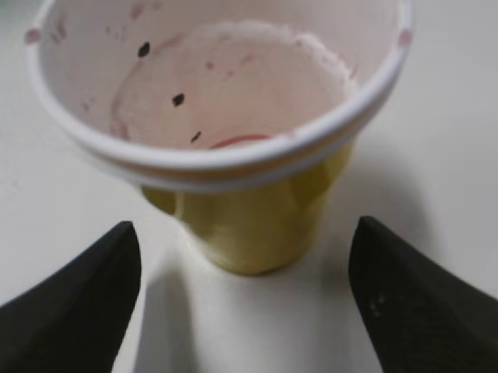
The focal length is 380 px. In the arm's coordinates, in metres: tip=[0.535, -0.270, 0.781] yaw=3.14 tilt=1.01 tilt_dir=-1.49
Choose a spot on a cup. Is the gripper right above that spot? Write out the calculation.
Cup: pixel (230, 108)
Spot straight below the gripper: (248, 257)
Gap right in the image ~ -0.002 m
Gap up in the image ~ 0.041 m
Image right, in the arm's axes = (cos(yaw), sin(yaw)) = (cos(3.14), sin(3.14)) = (-1.000, 0.002)
Image up, in the arm's axes = (-sin(yaw), cos(yaw)) = (-0.002, -1.000)
Move = gap right * image right + gap up * image up = -0.002 * (-1.000, 0.002) + 0.041 * (-0.002, -1.000) = (0.002, -0.041) m
Goal = tip + move = (0.535, -0.270) + (0.002, -0.041) = (0.537, -0.311) m
Distance to move = sqrt(0.002**2 + (-0.041)**2) = 0.041 m
Lined up (within 0.02 m)? 0.041 >= 0.02, so no
